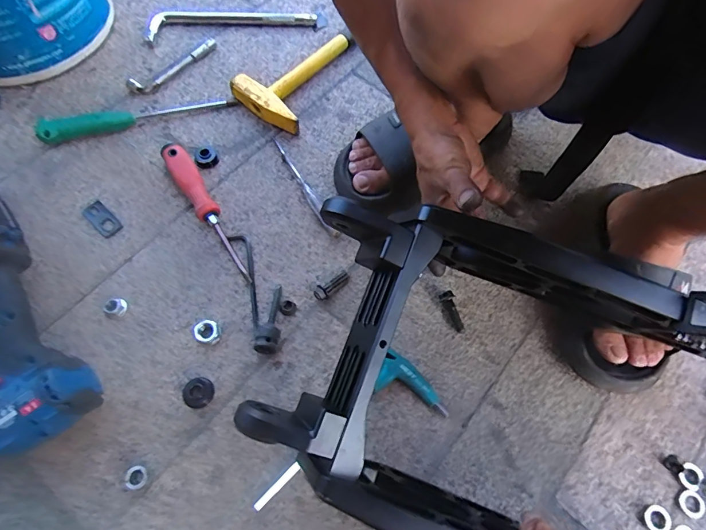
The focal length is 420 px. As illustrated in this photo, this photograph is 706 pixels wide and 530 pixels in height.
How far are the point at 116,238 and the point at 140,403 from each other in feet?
0.65

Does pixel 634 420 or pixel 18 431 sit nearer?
pixel 18 431

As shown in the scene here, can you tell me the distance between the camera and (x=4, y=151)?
20.99 inches

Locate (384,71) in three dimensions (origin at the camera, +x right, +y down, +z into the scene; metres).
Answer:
(0.029, -0.180, 0.391)

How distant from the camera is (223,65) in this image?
0.61 meters

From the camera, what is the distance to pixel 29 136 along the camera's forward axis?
21.41 inches

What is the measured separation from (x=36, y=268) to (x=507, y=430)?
1.775 ft

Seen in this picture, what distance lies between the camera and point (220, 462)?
40.7cm

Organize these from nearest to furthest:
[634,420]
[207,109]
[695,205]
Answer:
[695,205] → [634,420] → [207,109]

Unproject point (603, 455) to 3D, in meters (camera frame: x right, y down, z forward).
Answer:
(0.253, 0.192, 0.423)

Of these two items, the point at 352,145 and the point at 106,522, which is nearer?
the point at 106,522

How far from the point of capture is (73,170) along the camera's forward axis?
536 mm

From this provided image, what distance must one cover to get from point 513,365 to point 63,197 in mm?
569

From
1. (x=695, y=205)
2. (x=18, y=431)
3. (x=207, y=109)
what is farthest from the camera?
(x=207, y=109)

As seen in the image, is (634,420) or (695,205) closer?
(695,205)

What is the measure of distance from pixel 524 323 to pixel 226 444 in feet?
1.13

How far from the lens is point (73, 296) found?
46.3 cm

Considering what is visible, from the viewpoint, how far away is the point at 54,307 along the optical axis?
45.8 cm

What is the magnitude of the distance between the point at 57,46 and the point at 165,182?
234mm

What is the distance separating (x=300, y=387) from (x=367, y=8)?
369 mm

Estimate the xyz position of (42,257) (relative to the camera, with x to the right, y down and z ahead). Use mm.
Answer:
(-353, -9, 475)

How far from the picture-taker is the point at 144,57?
607 millimetres

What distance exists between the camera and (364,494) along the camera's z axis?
31.6cm
